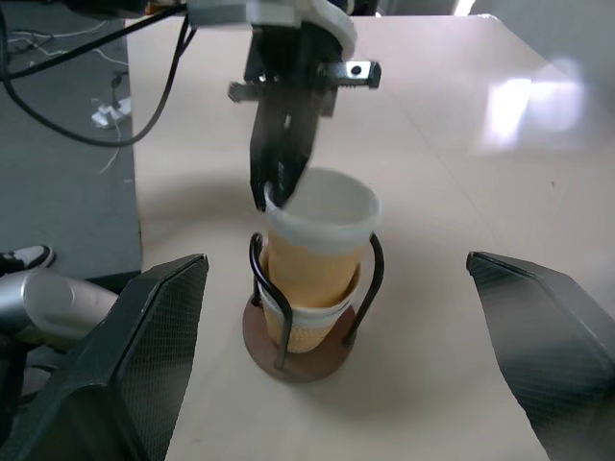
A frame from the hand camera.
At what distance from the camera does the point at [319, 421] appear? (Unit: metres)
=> 0.301
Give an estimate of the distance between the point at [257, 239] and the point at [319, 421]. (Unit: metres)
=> 0.159
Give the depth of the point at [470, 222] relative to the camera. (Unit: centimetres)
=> 44.7
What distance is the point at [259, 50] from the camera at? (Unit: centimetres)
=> 20.8
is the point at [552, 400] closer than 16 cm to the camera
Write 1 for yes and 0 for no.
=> 1
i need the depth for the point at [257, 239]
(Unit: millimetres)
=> 249
